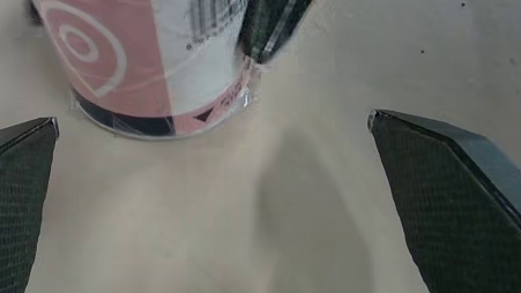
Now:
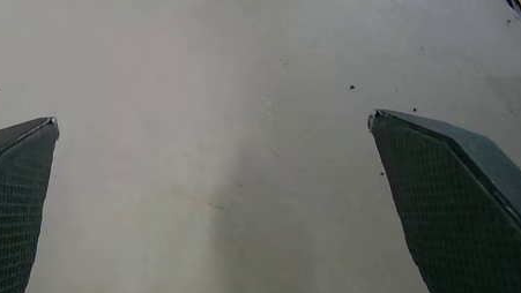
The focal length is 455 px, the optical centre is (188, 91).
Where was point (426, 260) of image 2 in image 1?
on the gripper
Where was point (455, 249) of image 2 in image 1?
on the gripper
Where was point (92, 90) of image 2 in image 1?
out of view
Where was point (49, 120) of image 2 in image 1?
on the gripper
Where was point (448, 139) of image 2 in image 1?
on the gripper
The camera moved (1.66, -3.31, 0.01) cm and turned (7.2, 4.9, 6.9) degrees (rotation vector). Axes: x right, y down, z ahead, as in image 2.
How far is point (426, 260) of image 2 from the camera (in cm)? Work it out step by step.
Match in image 1: it moves with the camera, so can't triangulate
Depth ≈ 7.8 cm
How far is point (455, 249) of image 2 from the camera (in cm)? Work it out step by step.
Match in image 1: it moves with the camera, so can't triangulate
Depth ≈ 7.1 cm
